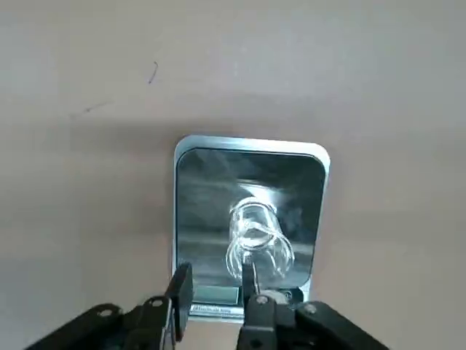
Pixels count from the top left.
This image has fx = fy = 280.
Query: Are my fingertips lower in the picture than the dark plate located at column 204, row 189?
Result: yep
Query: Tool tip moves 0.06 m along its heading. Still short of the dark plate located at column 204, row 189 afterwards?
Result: yep
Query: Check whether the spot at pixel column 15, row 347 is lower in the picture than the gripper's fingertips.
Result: yep
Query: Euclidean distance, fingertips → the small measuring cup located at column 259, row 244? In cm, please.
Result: 11.7 cm
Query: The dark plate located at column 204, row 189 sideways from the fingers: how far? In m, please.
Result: 0.020 m to the left
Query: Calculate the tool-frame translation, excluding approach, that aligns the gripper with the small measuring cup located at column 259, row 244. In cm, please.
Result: 3.2 cm to the right, 2.3 cm down
